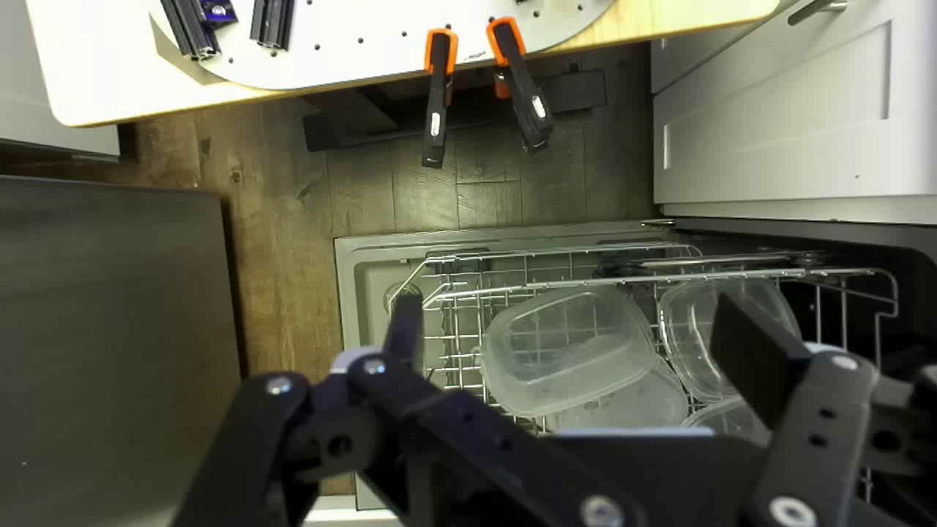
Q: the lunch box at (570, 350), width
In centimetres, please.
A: I'd estimate 15.0 cm.
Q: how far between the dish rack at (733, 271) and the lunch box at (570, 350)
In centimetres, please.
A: My estimate is 21.7 cm.
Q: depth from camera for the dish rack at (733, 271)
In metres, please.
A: 0.648 m from the camera.
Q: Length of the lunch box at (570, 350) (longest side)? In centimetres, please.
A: 21.8 cm, roughly.
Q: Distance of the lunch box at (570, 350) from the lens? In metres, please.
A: Depth: 0.667 m.
